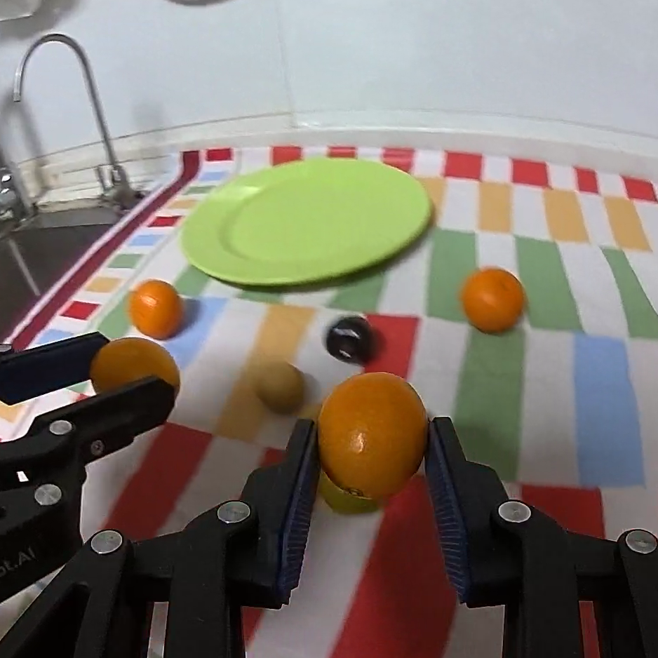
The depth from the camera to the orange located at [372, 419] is 4 inches.
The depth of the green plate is 15 inches.
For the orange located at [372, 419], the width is 1 inch.
